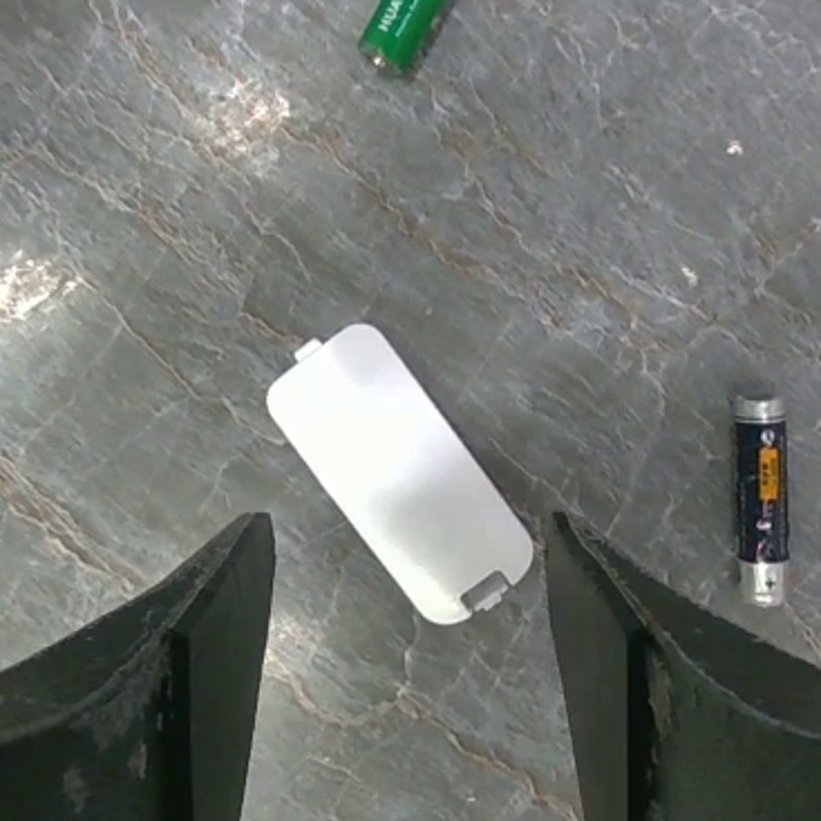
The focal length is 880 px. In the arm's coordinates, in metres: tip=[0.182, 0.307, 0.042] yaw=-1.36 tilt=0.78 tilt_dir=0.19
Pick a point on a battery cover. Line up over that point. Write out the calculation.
Battery cover: pixel (350, 406)
Going straight down, the gripper lands at: (403, 503)
Error right in the picture ≈ -0.010 m
Error up in the picture ≈ 0.019 m
Picture right, in the arm's axes = (cos(yaw), sin(yaw)) = (cos(-1.36), sin(-1.36)) = (0.209, -0.978)
Picture up, in the arm's axes = (-sin(yaw), cos(yaw)) = (0.978, 0.209)
Move = error right × picture right + error up × picture up = -0.010 × (0.209, -0.978) + 0.019 × (0.978, 0.209) = (0.016, 0.014) m
Goal = tip + move = (0.182, 0.307) + (0.016, 0.014) = (0.198, 0.321) m
Length of the move = √(0.016² + 0.014²) = 0.021 m
Lined up before moving (within 0.02 m)? 0.021 ≥ 0.02, so no
